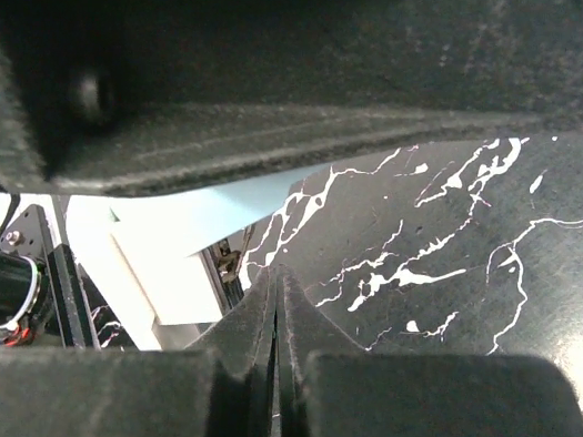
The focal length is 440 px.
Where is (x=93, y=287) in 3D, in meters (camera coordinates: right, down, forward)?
(-0.163, 0.057, 0.354)

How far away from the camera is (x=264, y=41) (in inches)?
2.00

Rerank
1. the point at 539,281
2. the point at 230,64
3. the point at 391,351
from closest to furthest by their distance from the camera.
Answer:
the point at 230,64 < the point at 539,281 < the point at 391,351

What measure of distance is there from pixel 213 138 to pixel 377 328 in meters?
0.199

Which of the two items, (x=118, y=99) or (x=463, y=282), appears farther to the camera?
(x=463, y=282)

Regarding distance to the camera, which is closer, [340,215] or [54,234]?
[340,215]

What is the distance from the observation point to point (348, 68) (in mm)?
55

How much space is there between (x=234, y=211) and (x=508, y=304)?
0.169 m

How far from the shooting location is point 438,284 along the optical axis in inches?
8.89

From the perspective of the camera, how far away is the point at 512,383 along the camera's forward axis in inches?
1.27

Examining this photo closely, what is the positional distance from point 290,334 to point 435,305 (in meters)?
0.155

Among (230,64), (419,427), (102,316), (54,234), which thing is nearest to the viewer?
(419,427)

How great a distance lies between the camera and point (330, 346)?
8.2 centimetres

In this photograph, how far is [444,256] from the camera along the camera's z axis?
22.9 centimetres

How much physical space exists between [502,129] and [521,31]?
1.4 cm

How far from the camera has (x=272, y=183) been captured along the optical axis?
88 millimetres

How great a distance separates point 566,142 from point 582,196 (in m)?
0.031

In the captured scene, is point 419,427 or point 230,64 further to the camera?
point 230,64

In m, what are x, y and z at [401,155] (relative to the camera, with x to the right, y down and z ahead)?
(0.066, -0.038, 0.264)

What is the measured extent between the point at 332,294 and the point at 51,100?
8.71 inches

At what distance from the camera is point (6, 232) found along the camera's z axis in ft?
1.449

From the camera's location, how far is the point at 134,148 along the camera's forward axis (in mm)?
50

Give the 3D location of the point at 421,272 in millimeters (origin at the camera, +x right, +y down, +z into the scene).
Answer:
(69, 29, 232)
